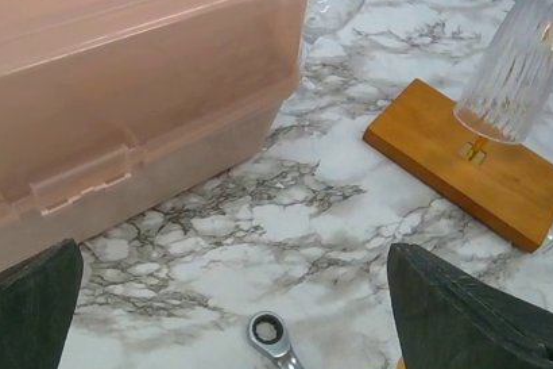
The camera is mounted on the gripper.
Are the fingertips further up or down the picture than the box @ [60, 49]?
down

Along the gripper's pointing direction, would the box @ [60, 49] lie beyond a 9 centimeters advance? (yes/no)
yes

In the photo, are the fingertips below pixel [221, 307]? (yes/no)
no

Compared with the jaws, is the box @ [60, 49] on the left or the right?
left

